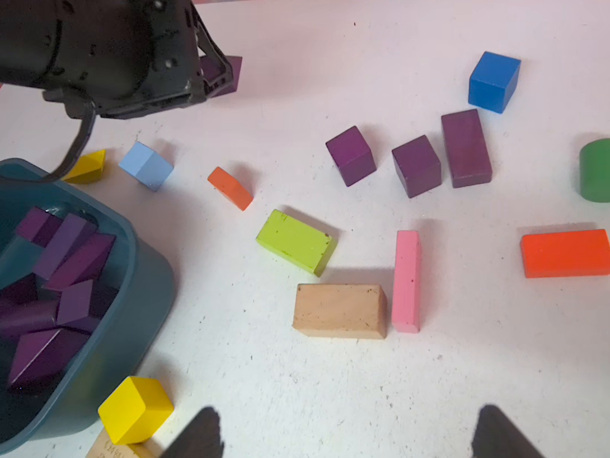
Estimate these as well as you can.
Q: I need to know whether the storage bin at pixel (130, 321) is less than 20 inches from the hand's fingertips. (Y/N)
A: Y.
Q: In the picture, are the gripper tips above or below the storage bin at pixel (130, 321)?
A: Below.
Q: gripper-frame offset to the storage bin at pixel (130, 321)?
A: Left 6.2 inches, down 3.9 inches, forward 5.9 inches.
